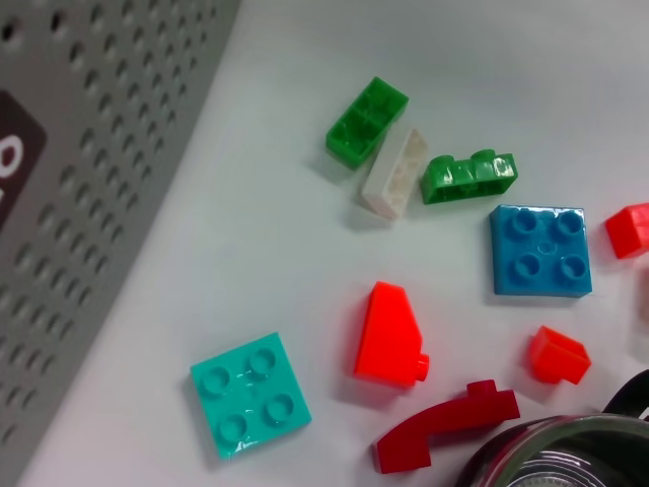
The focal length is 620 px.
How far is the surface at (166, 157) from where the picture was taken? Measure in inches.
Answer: 8.2in.
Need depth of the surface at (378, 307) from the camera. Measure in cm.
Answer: I'd estimate 20.7cm.
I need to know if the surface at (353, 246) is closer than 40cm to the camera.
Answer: Yes.
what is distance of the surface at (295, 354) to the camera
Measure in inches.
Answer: Roughly 8.5in.
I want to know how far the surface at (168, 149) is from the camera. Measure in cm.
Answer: That's 20.5cm.
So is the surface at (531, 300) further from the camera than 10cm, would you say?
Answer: Yes.
